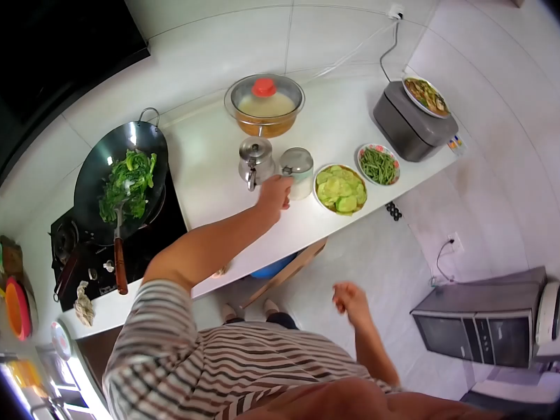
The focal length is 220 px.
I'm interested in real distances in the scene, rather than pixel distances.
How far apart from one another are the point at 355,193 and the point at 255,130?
1.240ft

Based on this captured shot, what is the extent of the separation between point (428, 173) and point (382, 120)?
11.51 inches

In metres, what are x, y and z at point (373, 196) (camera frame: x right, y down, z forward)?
(0.300, -0.043, 0.646)

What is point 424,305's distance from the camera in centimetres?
126.0

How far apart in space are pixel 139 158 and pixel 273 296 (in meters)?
1.160

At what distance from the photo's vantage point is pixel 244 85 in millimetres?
693

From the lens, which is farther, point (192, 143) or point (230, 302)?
point (230, 302)

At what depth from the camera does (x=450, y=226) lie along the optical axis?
43.71 inches

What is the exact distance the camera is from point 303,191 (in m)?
0.519

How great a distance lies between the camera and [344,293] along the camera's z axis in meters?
0.467

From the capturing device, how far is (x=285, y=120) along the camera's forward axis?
2.142 ft

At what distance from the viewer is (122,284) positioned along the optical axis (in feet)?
1.094

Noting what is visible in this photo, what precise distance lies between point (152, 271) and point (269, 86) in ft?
1.974

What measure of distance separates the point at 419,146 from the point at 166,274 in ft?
2.761

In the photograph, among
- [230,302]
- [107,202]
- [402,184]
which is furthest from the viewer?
[230,302]

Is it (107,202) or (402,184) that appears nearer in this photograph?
(107,202)

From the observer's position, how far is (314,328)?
125.1 centimetres

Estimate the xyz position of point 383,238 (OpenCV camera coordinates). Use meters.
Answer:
(0.781, 0.216, 1.488)

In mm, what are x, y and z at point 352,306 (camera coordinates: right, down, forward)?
(157, 212, 418)

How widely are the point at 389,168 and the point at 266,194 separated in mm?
507

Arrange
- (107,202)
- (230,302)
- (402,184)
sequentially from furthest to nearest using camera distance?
(230,302), (402,184), (107,202)

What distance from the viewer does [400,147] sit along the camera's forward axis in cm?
73.1
